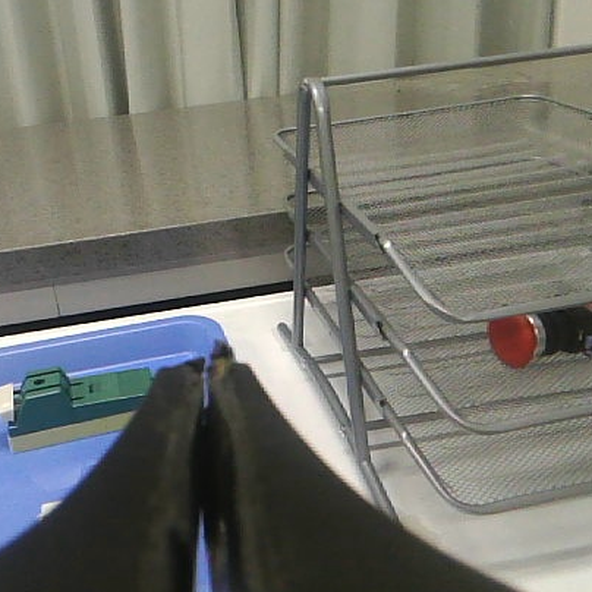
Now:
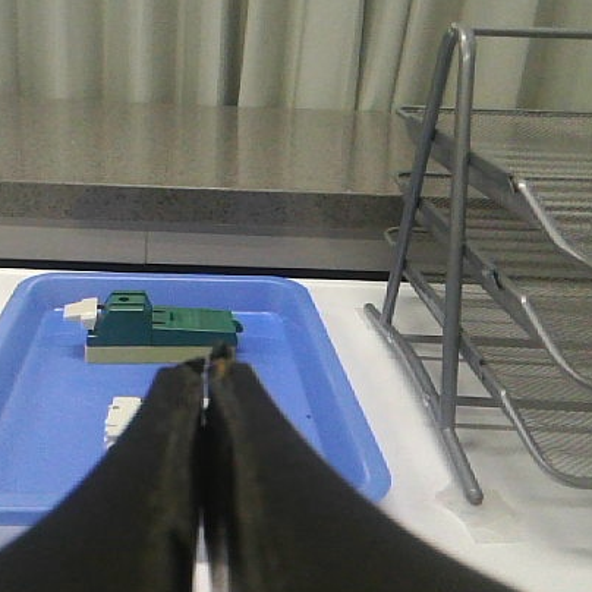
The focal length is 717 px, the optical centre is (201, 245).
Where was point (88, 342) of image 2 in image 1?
[10, 433]
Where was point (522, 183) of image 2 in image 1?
[387, 243]
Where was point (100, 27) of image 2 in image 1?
out of view
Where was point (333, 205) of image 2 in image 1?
[232, 229]
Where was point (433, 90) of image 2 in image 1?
[299, 134]
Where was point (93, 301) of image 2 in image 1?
[8, 388]
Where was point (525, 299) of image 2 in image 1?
[407, 351]
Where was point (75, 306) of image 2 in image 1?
out of view
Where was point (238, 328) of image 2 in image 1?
hidden
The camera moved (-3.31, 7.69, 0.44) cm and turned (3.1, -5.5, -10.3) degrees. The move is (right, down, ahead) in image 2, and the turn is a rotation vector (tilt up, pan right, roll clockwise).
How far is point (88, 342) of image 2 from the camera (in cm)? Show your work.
In image 1: (10, 433)
Lens distortion: small
With the camera's turn undone = (10, 433) rotated by (-3.1, 5.5, 10.3) degrees = (46, 439)
Shift in y = 439 - 342 = 97 px
Pixels from centre = 439 - 245 = 194 px
Depth = (focal length * move down - pixels from centre * move ahead) / shift = (717 * 7.69 - 194 * 0.44) / 97 = (5513.73 - 85.36) / 97 = 5428.37 / 97 = 56.0 cm
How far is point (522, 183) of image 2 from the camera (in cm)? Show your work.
In image 1: (387, 243)
Lens distortion: small
With the camera's turn undone = (387, 243) rotated by (-3.1, 5.5, 10.3) degrees = (457, 323)
Shift in y = 323 - 183 = 140 px
Pixels from centre = 323 - 245 = 78 px
Depth = (focal length * move down - pixels from centre * move ahead) / shift = (717 * 7.69 - 78 * 0.44) / 140 = (5513.73 - 34.32) / 140 = 5479.41 / 140 = 39.1 cm
